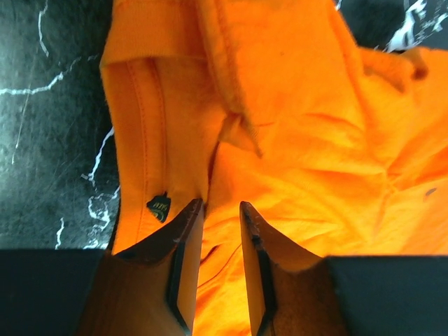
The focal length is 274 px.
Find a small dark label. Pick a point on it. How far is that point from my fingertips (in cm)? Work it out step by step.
Where the fingertips would meet: at (221, 205), depth ≈ 14.9 cm
Small dark label: at (158, 205), depth ≈ 14.1 cm
Forward = object depth - fingertip depth = 14.1 - 14.9 = -0.8 cm
Right of the fingertips ≈ -3.3 cm
Down from the fingertips ≈ -0.1 cm
Straight-line distance = √(forward² + right² + down²) = √((-0.8)² + (-3.3)² + (-0.1)²) = 3.4 cm
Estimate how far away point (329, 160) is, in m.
0.140
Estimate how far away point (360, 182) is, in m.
0.178
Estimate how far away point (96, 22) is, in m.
0.098
